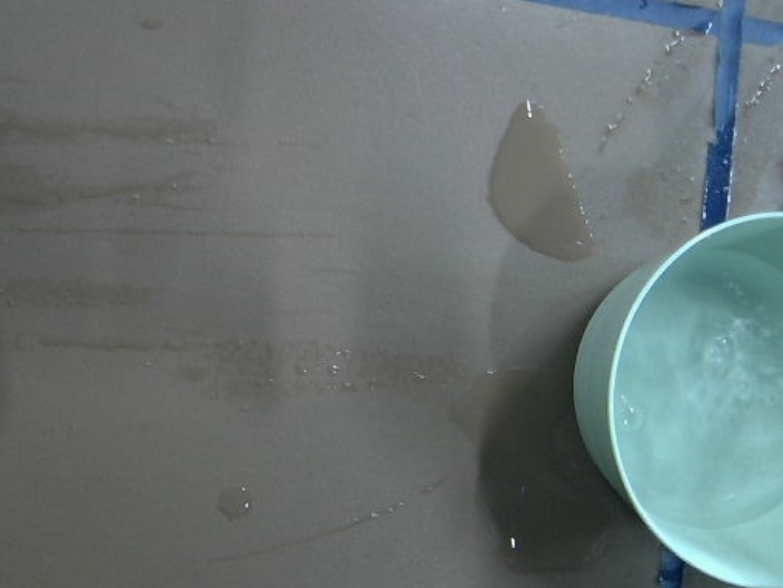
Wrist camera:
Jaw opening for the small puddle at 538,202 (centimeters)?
approximately 3.3 cm
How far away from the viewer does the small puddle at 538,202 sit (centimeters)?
approximately 26.7 cm
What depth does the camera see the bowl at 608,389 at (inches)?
approximately 8.9 in
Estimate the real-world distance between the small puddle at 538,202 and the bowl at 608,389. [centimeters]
approximately 7.6 cm
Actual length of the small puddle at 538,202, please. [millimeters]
approximately 53 mm
